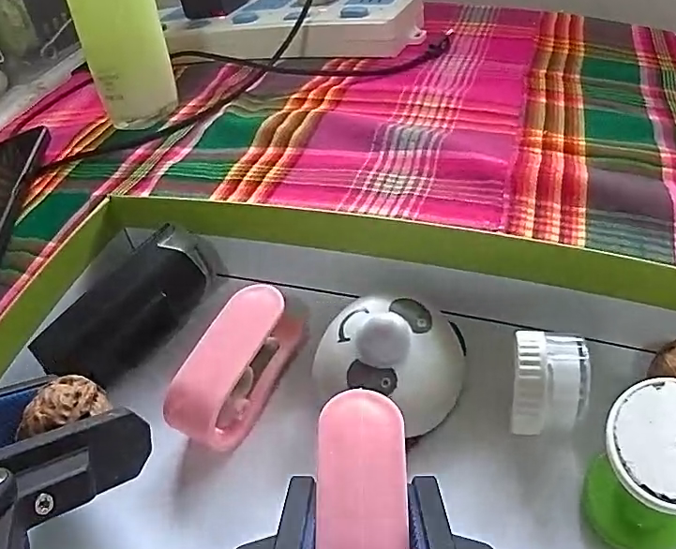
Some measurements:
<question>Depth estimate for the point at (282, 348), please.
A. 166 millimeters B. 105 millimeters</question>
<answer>A</answer>
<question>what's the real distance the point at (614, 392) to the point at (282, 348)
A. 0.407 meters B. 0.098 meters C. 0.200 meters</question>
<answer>B</answer>
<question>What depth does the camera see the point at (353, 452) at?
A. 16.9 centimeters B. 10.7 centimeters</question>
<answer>B</answer>
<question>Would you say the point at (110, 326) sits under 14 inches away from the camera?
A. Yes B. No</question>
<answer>A</answer>
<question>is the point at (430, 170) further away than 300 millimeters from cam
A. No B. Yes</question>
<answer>A</answer>
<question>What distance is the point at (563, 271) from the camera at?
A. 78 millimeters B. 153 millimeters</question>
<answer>B</answer>
